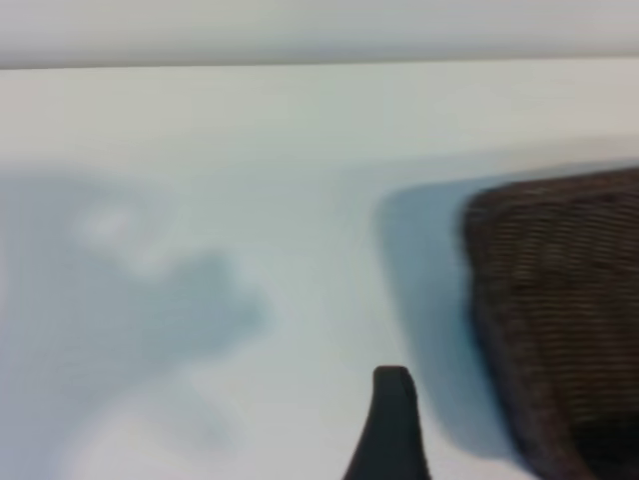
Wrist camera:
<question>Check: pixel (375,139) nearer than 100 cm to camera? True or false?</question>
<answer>true</answer>
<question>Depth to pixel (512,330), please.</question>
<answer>Pixel (512,330) is at a depth of 34.3 cm.</answer>
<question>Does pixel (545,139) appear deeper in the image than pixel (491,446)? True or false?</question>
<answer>true</answer>
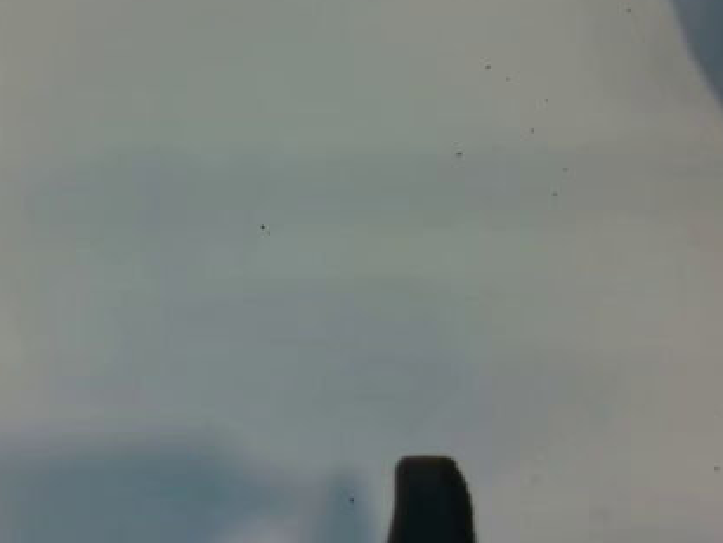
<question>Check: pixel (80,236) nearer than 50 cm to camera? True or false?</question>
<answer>true</answer>
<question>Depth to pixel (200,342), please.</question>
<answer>Pixel (200,342) is at a depth of 35.4 cm.</answer>
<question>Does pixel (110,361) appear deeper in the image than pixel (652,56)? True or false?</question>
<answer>false</answer>
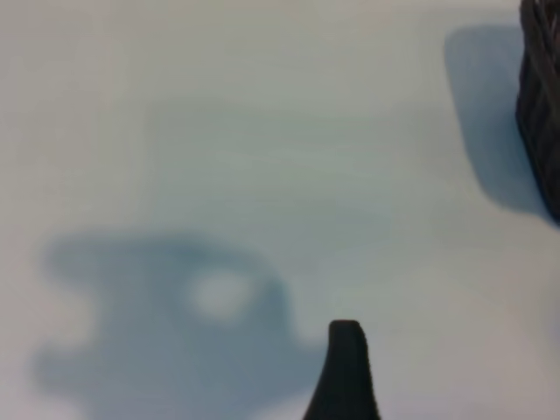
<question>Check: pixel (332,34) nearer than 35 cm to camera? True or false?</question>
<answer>false</answer>
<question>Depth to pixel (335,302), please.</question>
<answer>Pixel (335,302) is at a depth of 34.4 cm.</answer>
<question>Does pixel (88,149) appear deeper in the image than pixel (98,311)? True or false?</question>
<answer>true</answer>
